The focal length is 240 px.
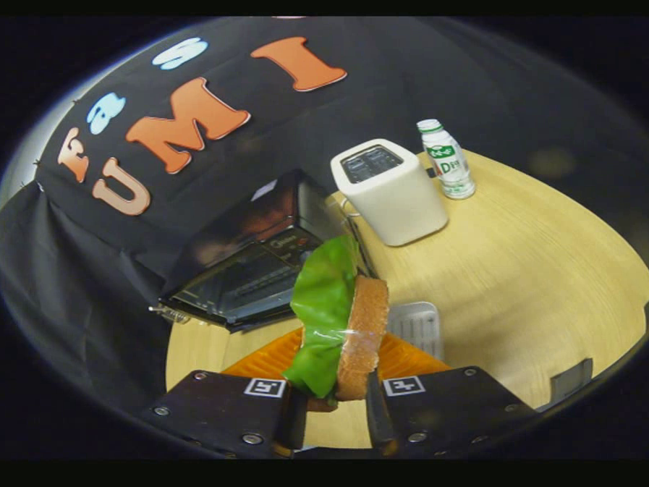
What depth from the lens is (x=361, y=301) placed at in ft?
0.355

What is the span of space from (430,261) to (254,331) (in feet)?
1.148

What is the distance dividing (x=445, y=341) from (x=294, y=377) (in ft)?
0.736

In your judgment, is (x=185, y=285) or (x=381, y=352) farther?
(x=185, y=285)

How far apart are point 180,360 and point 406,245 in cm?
67.3

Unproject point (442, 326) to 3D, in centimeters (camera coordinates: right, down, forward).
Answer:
(14.1, 11.5, 24.3)

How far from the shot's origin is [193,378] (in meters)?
0.065

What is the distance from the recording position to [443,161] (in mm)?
313

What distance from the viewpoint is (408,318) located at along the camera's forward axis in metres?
0.268

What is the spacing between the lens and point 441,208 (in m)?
0.315

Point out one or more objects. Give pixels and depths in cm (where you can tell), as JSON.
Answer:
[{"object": "small white tray", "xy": [420, 325], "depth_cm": 25.5}, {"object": "black toaster oven", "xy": [249, 256]}, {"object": "sandwich", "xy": [340, 325], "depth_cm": 10.0}, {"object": "white slot toaster", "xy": [387, 191], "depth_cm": 28.7}, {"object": "orange ridged plate", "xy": [405, 361], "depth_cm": 9.0}, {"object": "wooden table", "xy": [532, 267], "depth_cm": 21.2}]

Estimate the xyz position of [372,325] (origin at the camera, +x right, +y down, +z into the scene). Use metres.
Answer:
(0.021, 0.042, 0.098)

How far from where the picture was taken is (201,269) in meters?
0.315

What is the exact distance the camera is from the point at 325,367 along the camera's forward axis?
0.287ft

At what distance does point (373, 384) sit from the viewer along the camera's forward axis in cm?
7.3

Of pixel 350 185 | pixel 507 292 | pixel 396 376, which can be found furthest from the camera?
pixel 350 185

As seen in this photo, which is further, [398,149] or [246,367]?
[398,149]

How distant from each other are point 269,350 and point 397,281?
0.839 feet
